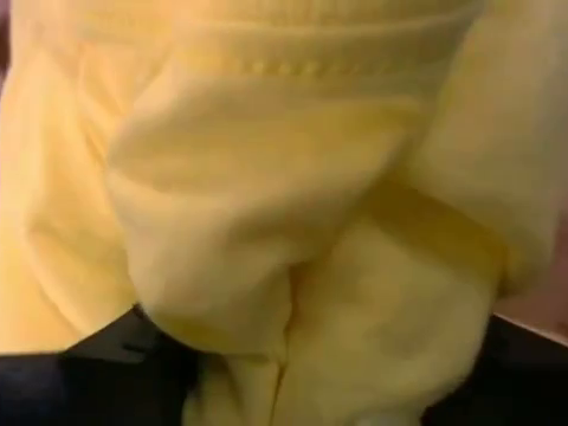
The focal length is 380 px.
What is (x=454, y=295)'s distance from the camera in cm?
7.1

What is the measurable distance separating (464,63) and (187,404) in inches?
3.30

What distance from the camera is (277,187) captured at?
68 mm

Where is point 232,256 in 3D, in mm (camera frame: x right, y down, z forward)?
(-9, 8, 69)

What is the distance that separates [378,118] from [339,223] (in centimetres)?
2.0

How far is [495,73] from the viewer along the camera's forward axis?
71 millimetres

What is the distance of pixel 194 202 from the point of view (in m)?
0.070

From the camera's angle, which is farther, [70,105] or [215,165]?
[70,105]

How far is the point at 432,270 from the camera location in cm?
7.2

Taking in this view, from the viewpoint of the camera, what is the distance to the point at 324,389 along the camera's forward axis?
0.230ft

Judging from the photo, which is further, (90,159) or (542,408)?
(90,159)

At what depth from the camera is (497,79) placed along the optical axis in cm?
7.1

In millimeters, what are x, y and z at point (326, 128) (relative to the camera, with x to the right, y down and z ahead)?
(8, -15, 70)

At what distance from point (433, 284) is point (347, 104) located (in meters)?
0.036

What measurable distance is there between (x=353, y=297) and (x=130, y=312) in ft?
0.134

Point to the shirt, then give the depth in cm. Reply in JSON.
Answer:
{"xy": [278, 238], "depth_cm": 7.0}

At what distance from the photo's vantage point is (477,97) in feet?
0.234
